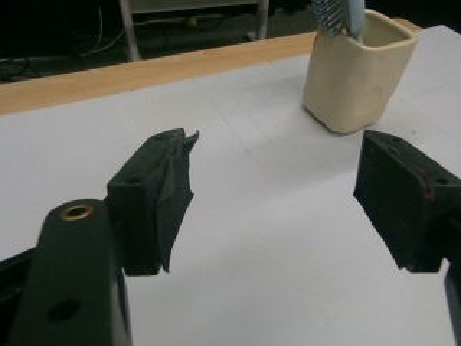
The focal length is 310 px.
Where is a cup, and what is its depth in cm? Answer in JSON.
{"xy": [357, 69], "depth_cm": 29.5}
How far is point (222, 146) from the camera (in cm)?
33.2
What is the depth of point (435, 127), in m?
0.393
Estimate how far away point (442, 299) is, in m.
0.243
